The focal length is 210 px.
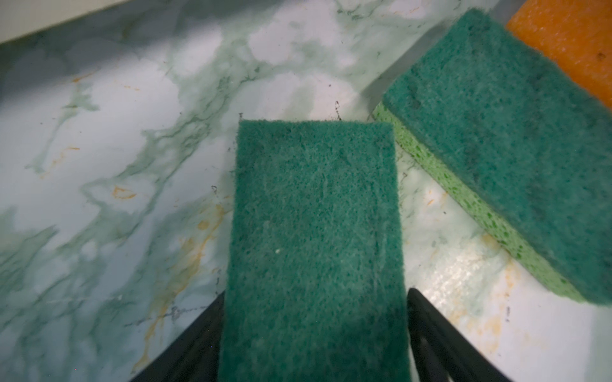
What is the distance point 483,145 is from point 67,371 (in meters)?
0.201

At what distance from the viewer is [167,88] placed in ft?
0.397

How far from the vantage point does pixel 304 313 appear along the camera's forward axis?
7.9cm

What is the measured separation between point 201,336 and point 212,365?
0.056 ft

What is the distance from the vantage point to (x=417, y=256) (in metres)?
0.102

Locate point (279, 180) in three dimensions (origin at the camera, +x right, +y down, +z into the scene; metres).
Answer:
(-0.017, 0.001, 0.089)

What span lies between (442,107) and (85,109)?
0.610 ft

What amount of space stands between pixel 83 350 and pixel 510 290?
0.636ft

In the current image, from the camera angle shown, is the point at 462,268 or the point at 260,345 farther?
the point at 462,268

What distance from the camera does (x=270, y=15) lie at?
0.131 m

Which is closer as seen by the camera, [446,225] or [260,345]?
[260,345]

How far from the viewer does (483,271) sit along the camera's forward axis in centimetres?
10.0

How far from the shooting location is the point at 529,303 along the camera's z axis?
97 mm

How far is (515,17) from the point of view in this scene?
0.343 feet

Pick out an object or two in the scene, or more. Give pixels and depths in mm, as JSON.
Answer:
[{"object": "green sponge", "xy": [315, 205], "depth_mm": 87}]

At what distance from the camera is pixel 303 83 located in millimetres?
121

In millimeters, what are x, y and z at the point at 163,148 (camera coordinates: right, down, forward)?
(-84, -14, 114)

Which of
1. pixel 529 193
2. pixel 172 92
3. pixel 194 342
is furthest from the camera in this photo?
pixel 172 92
